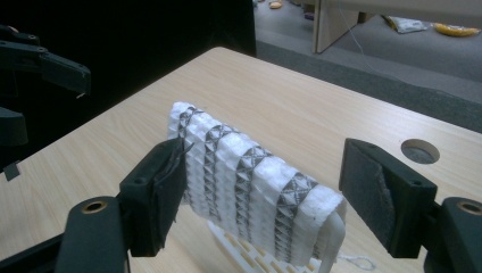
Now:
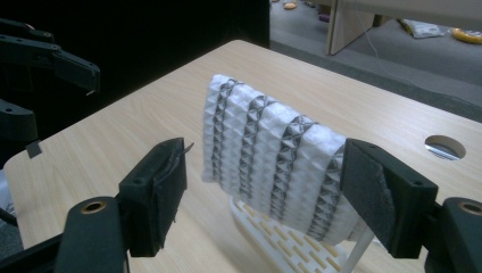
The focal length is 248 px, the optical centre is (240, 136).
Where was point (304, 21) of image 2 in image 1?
[290, 19]
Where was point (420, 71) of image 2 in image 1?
[405, 66]
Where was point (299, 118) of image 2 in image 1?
[252, 151]
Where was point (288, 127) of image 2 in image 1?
[240, 160]
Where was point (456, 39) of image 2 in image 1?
[439, 32]
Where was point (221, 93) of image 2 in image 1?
[180, 122]
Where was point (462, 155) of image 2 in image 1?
[436, 158]
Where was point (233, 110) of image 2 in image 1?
[193, 140]
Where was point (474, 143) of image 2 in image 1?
[448, 146]
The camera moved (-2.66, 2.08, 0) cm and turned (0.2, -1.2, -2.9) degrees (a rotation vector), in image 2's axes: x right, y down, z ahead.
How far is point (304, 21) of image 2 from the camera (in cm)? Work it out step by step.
Same point in image 1: (290, 19)
Lens distortion: small
Without the rotation = (290, 19) rotated by (-0.2, 1.2, 2.9) degrees = (301, 22)
Parallax in x = 301 - 304 = -3 px, too small to triangulate
Depth by eye ≈ 217.8 cm
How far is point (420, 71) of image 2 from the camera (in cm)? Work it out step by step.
Same point in image 1: (405, 66)
Lens distortion: small
Without the rotation = (405, 66) rotated by (-0.2, 1.2, 2.9) degrees = (416, 75)
Parallax in x = 416 - 420 = -4 px, too small to triangulate
Depth by eye ≈ 149.8 cm
